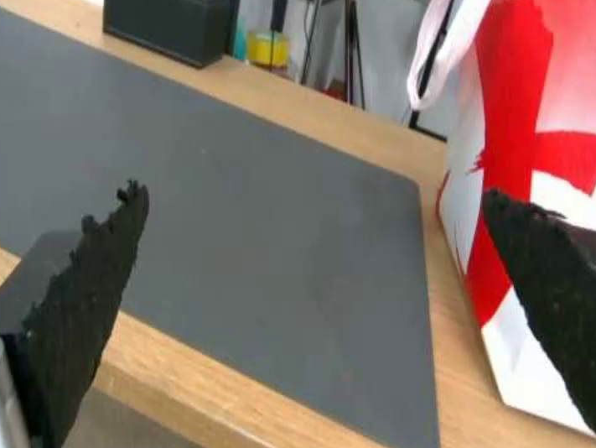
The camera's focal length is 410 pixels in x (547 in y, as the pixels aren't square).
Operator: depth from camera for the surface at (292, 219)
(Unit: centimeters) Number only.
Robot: 43.6
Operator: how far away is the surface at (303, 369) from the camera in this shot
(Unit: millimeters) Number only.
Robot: 297
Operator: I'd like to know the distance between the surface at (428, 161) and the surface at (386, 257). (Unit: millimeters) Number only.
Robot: 310
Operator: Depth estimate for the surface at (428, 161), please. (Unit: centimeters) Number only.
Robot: 69.3
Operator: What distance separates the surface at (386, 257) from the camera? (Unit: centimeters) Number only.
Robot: 43.1
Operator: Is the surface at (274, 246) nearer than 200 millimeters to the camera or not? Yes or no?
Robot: no
